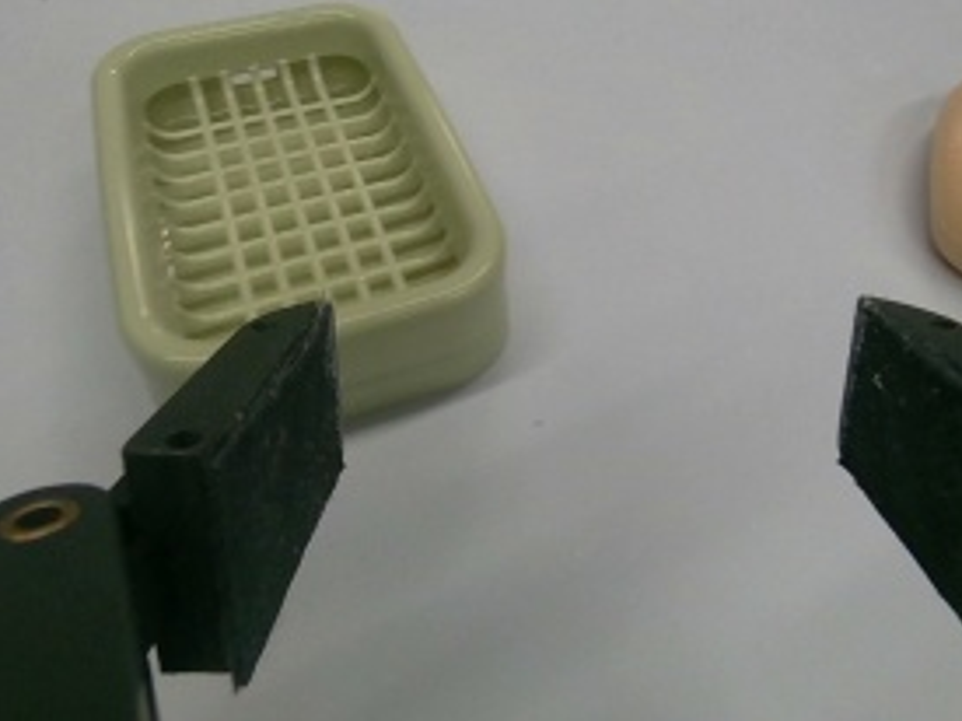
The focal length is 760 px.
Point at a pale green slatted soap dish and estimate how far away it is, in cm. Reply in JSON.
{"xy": [295, 194], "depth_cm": 19.8}
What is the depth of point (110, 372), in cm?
18.2
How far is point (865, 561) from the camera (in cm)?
16.2
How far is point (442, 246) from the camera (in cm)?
18.6
